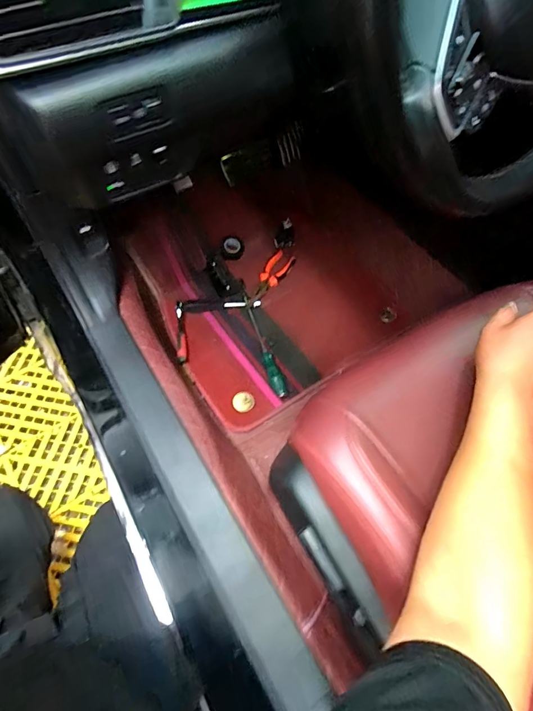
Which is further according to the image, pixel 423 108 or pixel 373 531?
pixel 373 531

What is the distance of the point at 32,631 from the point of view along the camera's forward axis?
537mm

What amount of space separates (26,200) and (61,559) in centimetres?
71.4

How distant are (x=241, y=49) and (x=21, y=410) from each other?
1010 mm

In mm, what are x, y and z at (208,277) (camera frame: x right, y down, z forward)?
(-132, -178, 898)

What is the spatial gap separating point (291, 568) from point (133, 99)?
0.563 metres

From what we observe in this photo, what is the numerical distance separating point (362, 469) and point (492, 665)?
0.200 meters

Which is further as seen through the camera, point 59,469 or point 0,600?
point 59,469

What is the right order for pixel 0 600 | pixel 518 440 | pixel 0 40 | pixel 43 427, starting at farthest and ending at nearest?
pixel 43 427 → pixel 0 600 → pixel 518 440 → pixel 0 40

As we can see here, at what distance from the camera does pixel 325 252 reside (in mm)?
899

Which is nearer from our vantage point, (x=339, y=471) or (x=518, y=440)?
(x=518, y=440)

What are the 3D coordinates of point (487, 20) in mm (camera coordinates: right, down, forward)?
(147, -223, 262)

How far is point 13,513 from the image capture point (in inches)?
26.25

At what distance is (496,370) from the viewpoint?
411 mm

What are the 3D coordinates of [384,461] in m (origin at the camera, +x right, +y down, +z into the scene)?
(0.129, 0.115, 0.428)

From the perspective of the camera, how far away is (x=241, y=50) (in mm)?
326

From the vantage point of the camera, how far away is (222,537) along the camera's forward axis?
524 mm

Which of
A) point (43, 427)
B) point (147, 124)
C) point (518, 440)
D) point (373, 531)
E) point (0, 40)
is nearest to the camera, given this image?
point (0, 40)

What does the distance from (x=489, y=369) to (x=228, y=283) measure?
0.592m

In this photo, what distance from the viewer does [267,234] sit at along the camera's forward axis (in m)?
0.929

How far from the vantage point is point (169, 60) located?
0.971 feet

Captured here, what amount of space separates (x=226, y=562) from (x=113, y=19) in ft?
1.822

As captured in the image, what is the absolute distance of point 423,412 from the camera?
48.3cm
